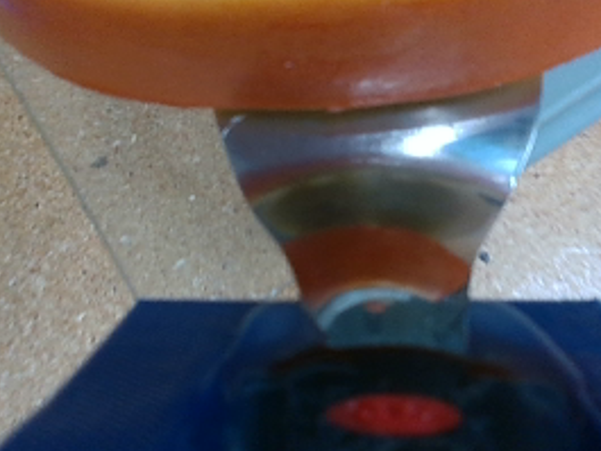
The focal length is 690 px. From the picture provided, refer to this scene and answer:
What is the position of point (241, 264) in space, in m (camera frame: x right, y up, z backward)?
(-0.022, -0.014, -0.259)

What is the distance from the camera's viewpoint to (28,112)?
28.3 cm

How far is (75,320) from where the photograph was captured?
0.26 m

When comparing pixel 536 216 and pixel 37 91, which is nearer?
pixel 536 216

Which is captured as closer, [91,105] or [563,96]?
[563,96]

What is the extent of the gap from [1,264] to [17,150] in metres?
0.05

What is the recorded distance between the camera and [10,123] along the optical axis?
283 millimetres

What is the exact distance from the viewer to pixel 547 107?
24.9 cm

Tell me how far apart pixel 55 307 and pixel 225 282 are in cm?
6.7

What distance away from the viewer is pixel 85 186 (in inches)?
10.78

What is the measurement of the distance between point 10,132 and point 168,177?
0.07m

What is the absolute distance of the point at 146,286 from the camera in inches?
10.35

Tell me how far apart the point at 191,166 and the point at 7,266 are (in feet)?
0.27

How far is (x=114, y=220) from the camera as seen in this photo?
0.27 m

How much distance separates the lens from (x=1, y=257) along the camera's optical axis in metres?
0.27

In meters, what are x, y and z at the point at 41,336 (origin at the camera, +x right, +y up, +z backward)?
(-0.098, -0.042, -0.265)

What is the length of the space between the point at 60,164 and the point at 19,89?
0.122ft

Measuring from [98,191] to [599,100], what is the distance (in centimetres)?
19.0

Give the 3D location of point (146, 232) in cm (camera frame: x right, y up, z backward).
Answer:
(-5.9, -0.3, -26.7)

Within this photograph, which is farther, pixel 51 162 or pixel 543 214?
pixel 51 162

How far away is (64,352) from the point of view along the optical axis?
0.26m
